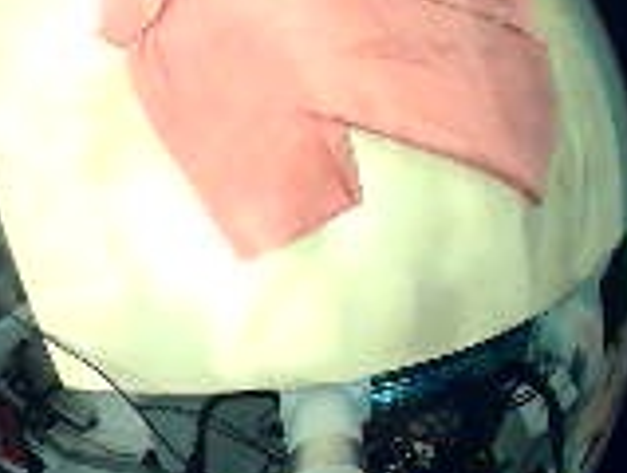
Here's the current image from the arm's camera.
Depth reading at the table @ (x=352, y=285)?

The table @ (x=352, y=285) sits about 37.3 cm away.

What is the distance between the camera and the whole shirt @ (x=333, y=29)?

I'd estimate 29.4 cm.

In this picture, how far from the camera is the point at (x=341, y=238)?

Maybe 35.8 cm.

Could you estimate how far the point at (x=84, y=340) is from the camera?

Its depth is about 34.3 cm.

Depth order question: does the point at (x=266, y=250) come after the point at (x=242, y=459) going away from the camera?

no

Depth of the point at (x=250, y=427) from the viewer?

I'd say 83.0 cm.

